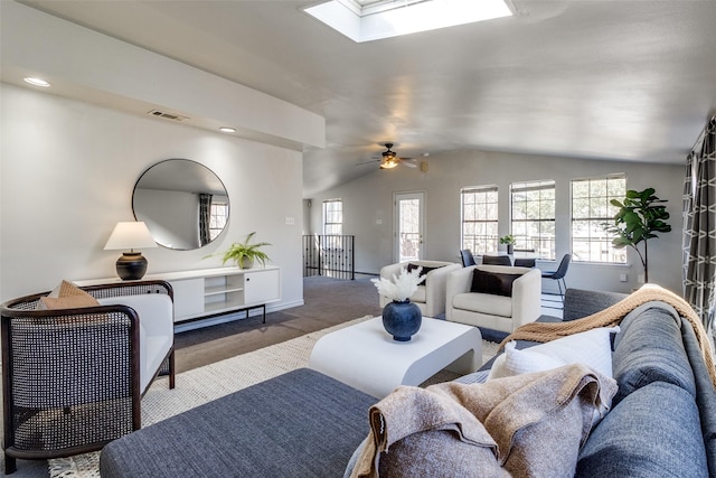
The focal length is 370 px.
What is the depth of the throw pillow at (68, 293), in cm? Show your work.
Endpoints: (37, 304), (97, 301)
Physical size ≈ 32.5 cm
Size in pixels = sqrt((97 - 37)^2 + (304 - 301)^2) = 60 px
Distance from the camera = focal length * physical size / size in pixels = 370 * 32.5 / 60 = 200.4 cm
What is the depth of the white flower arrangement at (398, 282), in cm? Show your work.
Endpoints: (378, 293), (426, 275)
Physical size ≈ 33.8 cm
Size in pixels = sqrt((426 - 378)^2 + (293 - 275)^2) = 51 px
Distance from the camera = focal length * physical size / size in pixels = 370 * 33.8 / 51 = 245.2 cm
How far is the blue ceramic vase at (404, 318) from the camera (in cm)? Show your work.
Endpoints: (402, 301), (402, 341)
Physical size ≈ 26.0 cm
Size in pixels = 341 - 301 = 40 px
Distance from the camera = focal length * physical size / size in pixels = 370 * 26.0 / 40 = 240.5 cm
